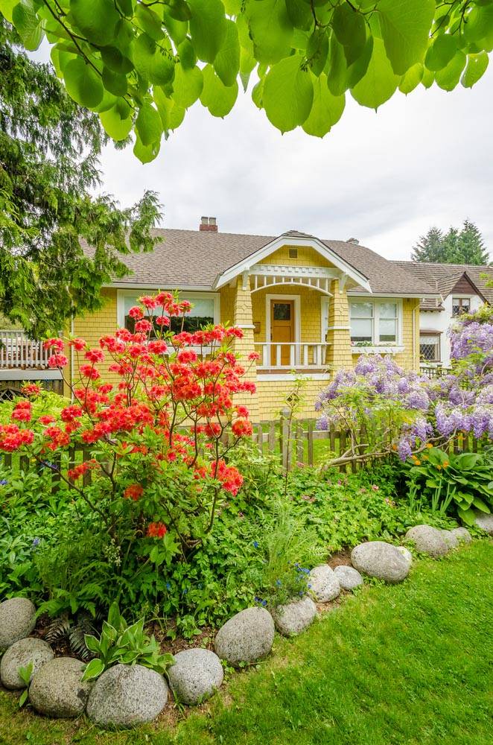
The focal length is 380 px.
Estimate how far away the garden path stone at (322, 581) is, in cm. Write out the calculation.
Edges: (324, 564), (324, 603)
Real size ~ 31.4 cm
Size in the image = 603 - 564 = 39 px
Distance from the camera = focal length * real size / size in the image = 380 * 31.4 / 39 = 305.9 cm
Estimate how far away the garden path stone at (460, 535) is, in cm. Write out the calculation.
Edges: (451, 534), (471, 534)
Real size ~ 20.1 cm
Size in the image = 471 - 451 = 20 px
Distance from the camera = focal length * real size / size in the image = 380 * 20.1 / 20 = 381.9 cm
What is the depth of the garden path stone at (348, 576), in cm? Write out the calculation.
Edges: (341, 565), (353, 591)
Real size ~ 23.7 cm
Size in the image = sqrt((353 - 341)**2 + (591 - 565)**2) = 29 px
Distance from the camera = focal length * real size / size in the image = 380 * 23.7 / 29 = 310.6 cm
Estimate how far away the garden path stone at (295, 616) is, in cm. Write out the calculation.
Edges: (275, 626), (317, 609)
Real size ~ 32.2 cm
Size in the image = sqrt((317 - 275)**2 + (626 - 609)**2) = 45 px
Distance from the camera = focal length * real size / size in the image = 380 * 32.2 / 45 = 271.9 cm
